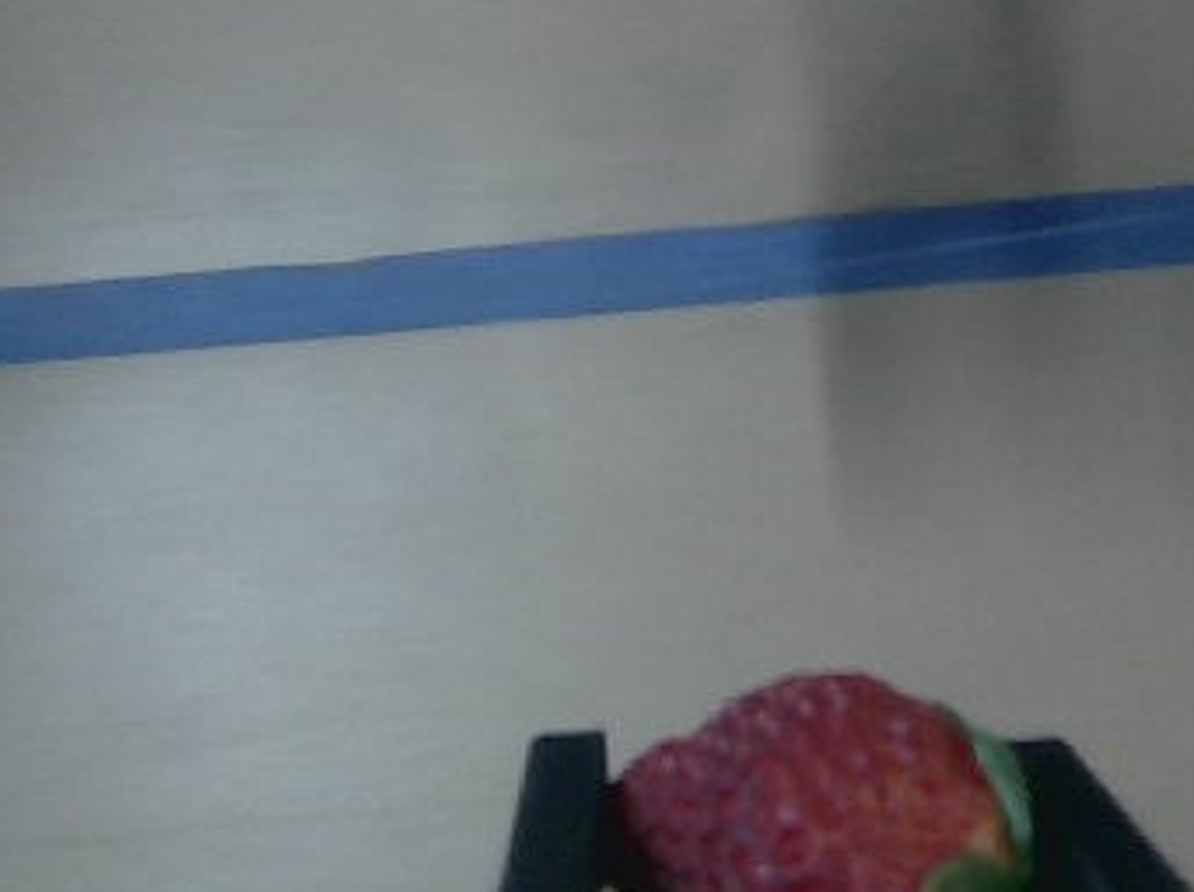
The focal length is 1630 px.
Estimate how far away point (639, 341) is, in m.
0.201
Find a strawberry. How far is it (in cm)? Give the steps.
Position in the image: (824, 872)
Opposite edges: (621, 876), (1024, 876)
Size in the image = 1024 - 621 = 403 px
Actual size ≈ 3.3 cm
Depth = focal length × actual size / size in the image = 1630 × 3.3 / 403 = 13.3 cm
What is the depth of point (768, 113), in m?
0.193
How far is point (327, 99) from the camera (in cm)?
19.5
